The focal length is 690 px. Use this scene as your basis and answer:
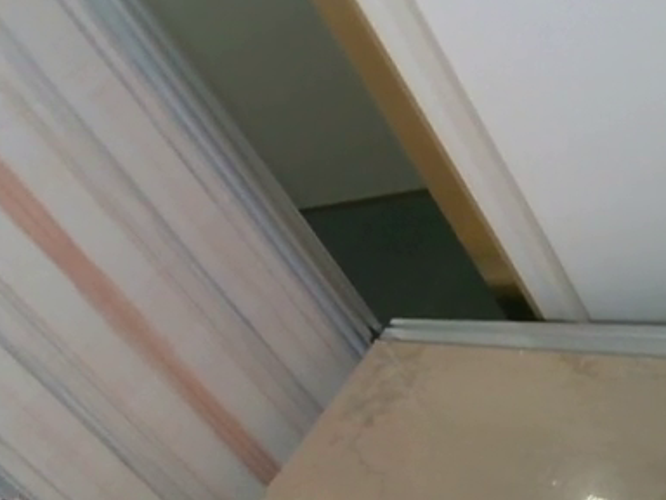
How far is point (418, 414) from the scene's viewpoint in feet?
2.59

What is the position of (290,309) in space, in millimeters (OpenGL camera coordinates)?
(-60, -85, -952)

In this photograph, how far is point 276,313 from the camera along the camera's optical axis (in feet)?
3.08

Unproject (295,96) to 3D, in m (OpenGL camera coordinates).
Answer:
(-0.175, 0.695, -3.160)

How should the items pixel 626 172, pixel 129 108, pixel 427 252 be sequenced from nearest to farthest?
pixel 626 172, pixel 129 108, pixel 427 252

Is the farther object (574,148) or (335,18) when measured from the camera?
(335,18)

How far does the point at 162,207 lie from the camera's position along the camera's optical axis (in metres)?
0.84

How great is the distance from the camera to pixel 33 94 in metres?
0.75

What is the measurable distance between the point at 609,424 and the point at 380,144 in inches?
99.52

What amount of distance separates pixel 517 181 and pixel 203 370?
0.44m

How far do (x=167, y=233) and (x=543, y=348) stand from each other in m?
0.46

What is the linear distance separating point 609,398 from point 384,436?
0.25 metres

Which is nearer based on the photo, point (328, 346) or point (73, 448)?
point (73, 448)

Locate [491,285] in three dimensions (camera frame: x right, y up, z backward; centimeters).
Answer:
(20.6, -4.8, -90.9)

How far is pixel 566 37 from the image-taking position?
0.62m

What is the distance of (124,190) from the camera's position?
0.81m

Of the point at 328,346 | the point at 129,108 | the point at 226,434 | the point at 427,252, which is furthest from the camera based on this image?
the point at 427,252

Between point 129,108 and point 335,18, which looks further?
point 129,108

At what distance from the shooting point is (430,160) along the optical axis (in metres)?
0.82

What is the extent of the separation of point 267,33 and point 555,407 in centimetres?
258.1

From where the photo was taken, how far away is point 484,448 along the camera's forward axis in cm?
69.1

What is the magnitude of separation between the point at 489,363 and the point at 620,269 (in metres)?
0.17

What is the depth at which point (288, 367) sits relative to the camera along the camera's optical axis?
3.105ft
